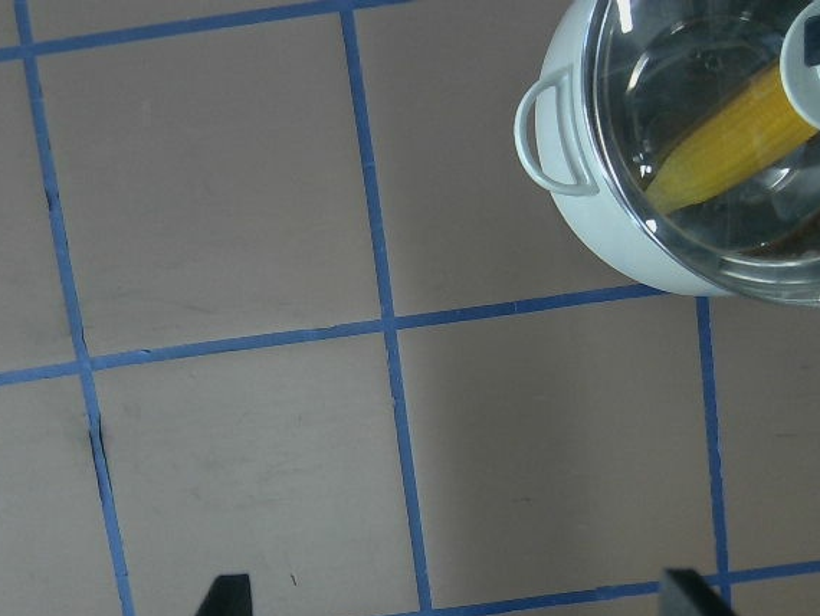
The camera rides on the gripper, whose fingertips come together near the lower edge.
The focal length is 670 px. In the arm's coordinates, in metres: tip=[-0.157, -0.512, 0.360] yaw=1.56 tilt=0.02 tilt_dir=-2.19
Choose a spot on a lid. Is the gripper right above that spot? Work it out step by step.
Lid: pixel (734, 176)
Going straight down, the gripper lands at: (423, 379)
Gap right in the image ≈ 0.194 m
Gap up in the image ≈ 0.140 m
Image right, in the arm's axes = (cos(yaw), sin(yaw)) = (cos(1.56), sin(1.56)) = (0.011, 1.000)
Image up, in the arm's axes = (-sin(yaw), cos(yaw)) = (-1.000, 0.011)
Move = gap right × image right + gap up × image up = 0.194 × (0.011, 1.000) + 0.140 × (-1.000, 0.011) = (-0.138, 0.196) m
Target = tip + move = (-0.157, -0.512) + (-0.138, 0.196) = (-0.295, -0.316) m
Length of the move = √((-0.138)² + 0.196²) = 0.240 m
Lined up (within 0.02 m)? 0.240 ≥ 0.02, so no
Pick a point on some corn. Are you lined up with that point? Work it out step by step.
Corn: pixel (757, 128)
Going straight down, the gripper lands at: (423, 379)
Gap right in the image ≈ 0.204 m
Gap up in the image ≈ 0.168 m
Image right, in the arm's axes = (cos(yaw), sin(yaw)) = (cos(1.56), sin(1.56)) = (0.011, 1.000)
Image up, in the arm's axes = (-sin(yaw), cos(yaw)) = (-1.000, 0.011)
Move = gap right × image right + gap up × image up = 0.204 × (0.011, 1.000) + 0.168 × (-1.000, 0.011) = (-0.166, 0.206) m
Target = tip + move = (-0.157, -0.512) + (-0.166, 0.206) = (-0.323, -0.306) m
Length of the move = √((-0.166)² + 0.206²) = 0.265 m
Lined up (within 0.02 m)? 0.265 ≥ 0.02, so no
